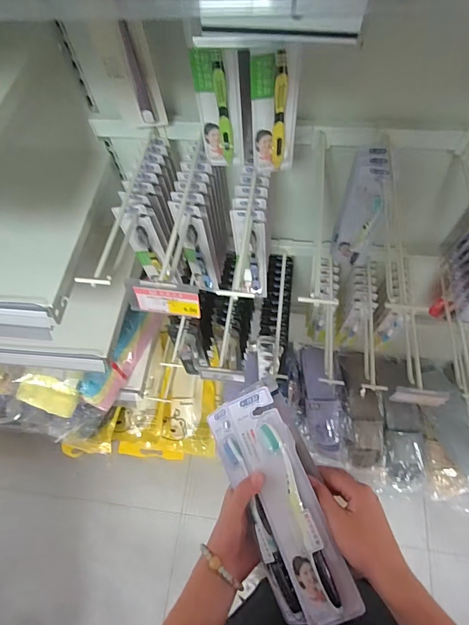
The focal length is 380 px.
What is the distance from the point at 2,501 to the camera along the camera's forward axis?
149.1cm

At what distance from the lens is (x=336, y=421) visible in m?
1.196

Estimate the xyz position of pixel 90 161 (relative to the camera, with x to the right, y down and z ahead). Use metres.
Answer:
(-0.238, -0.250, 0.625)

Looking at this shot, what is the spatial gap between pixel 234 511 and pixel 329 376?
28.6 centimetres

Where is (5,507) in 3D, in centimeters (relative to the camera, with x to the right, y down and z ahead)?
(-90.5, 77.2, 148.8)

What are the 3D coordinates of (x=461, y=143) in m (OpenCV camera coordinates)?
(0.307, -0.229, 0.510)

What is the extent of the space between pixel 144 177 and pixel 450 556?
4.752 ft

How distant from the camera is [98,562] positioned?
3.974 feet

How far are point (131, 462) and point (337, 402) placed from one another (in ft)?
2.340

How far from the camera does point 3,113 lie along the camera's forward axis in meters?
0.390

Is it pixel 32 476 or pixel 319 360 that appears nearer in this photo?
pixel 319 360

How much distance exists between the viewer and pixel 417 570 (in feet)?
3.975

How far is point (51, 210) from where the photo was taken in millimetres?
613

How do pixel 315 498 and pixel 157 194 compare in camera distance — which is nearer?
pixel 315 498

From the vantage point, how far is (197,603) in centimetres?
38.4

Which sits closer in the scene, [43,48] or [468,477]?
[43,48]

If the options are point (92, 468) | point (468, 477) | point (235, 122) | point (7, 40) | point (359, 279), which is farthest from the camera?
point (92, 468)

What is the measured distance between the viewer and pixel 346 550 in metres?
0.379

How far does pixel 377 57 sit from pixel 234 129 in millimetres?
375

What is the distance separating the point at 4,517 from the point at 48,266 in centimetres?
135.4

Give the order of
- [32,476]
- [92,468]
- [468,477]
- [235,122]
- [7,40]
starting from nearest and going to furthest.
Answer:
[235,122] < [7,40] < [468,477] < [92,468] < [32,476]

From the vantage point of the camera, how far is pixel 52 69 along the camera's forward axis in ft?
1.632

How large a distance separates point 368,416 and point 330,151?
2.896 ft
